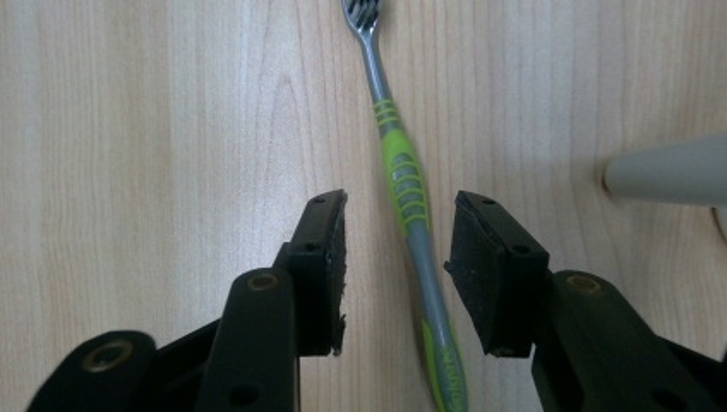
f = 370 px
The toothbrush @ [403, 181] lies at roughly 13 centimeters from the camera.
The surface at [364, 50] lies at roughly 14 centimeters from the camera.
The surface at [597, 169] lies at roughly 14 centimeters from the camera.
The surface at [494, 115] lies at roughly 14 centimeters from the camera.
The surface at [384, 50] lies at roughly 14 centimeters from the camera.
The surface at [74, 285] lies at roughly 15 centimeters from the camera.
